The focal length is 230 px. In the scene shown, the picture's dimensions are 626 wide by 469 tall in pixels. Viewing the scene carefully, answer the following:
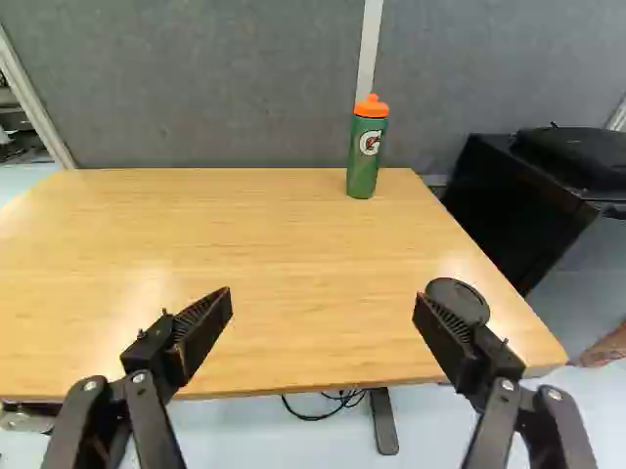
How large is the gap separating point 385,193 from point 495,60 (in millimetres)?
456

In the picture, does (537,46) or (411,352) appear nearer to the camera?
(411,352)

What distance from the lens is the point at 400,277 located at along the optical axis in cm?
39.4

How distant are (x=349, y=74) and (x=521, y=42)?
44.8cm

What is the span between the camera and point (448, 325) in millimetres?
138

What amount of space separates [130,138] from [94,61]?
0.591ft

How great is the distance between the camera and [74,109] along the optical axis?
58.9 cm

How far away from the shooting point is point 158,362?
0.350 ft

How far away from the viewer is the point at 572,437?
8.1 centimetres

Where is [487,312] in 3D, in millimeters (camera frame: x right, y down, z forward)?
(246, 101, 342)

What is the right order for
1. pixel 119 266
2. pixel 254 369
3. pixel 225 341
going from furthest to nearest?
pixel 119 266 → pixel 225 341 → pixel 254 369

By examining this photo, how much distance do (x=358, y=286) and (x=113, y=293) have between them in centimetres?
38.3

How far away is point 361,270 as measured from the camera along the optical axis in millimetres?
403

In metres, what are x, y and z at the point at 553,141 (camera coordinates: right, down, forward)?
(0.539, -0.239, 0.526)

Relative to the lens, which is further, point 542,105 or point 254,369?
point 542,105

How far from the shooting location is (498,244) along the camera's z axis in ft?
1.990

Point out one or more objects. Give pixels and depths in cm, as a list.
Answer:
- grey partition (226, 88): 59.1 cm
- table (275, 245): 44.5 cm

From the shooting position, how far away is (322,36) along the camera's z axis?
0.543m
